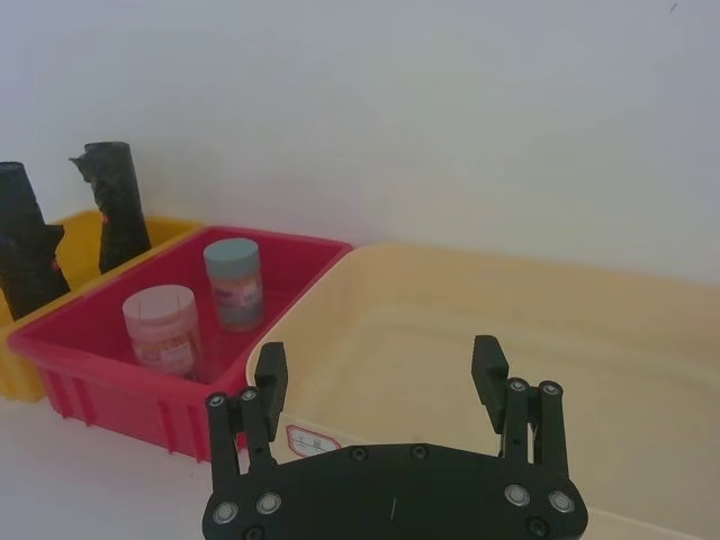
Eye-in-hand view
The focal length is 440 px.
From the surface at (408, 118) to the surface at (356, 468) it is 339 millimeters.
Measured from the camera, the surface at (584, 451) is 310 millimeters away.
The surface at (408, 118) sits 392 millimeters from the camera.
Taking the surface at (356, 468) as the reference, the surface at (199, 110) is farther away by 343 millimeters.
